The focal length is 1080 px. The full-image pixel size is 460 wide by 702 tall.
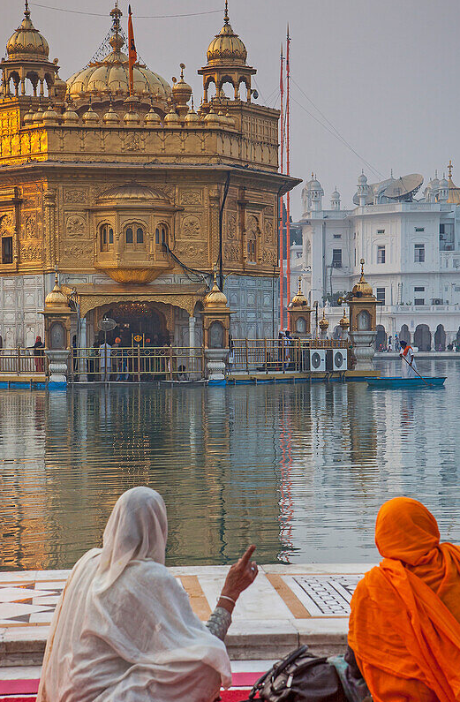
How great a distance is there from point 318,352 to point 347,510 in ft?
76.0

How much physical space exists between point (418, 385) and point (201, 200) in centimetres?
983

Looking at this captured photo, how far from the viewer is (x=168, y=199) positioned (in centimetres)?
3399

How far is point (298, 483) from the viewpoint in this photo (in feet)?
36.9

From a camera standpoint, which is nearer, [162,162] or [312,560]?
[312,560]

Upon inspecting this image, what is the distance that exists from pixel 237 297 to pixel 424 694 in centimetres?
3147

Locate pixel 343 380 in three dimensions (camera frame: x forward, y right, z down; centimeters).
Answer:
(3221, 337, 87)

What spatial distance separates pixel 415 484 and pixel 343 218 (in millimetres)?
69846

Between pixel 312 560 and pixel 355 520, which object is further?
pixel 355 520

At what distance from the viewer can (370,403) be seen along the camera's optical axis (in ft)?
75.6

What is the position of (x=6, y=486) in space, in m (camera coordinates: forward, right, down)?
(11.05, -2.29, 1.38)

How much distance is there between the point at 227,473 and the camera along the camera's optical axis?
39.2ft

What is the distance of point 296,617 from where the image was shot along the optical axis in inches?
203

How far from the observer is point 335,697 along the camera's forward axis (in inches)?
161

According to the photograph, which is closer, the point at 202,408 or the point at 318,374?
the point at 202,408

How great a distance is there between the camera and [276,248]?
37.8m

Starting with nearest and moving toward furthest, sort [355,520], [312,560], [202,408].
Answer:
[312,560] < [355,520] < [202,408]

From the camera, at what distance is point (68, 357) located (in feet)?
96.0

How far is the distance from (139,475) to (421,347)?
60163 millimetres

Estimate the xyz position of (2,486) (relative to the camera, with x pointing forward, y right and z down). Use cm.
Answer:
(1100, -232, 139)

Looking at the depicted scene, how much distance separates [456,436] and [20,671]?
12256 millimetres

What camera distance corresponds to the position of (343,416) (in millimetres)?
19781

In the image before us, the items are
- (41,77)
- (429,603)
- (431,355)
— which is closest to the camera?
(429,603)
